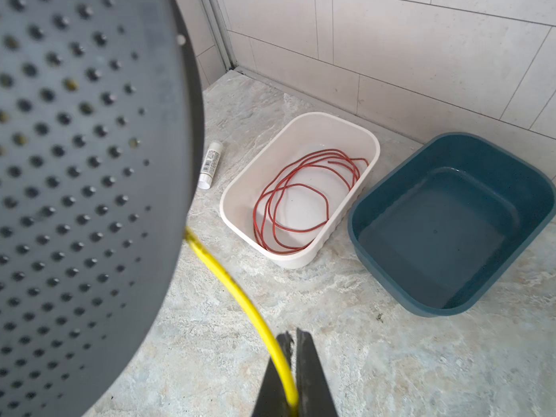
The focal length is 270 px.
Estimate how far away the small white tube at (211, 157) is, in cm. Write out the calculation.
Actual size ≈ 9.6 cm
Edges: (201, 188), (217, 141)
Size in pixels = √((217 − 201)² + (188 − 141)²) = 50 px
Depth = focal length × actual size / size in pixels = 270 × 9.6 / 50 = 51.8 cm
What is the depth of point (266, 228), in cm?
42.7
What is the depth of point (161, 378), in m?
0.339
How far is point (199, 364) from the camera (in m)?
0.342
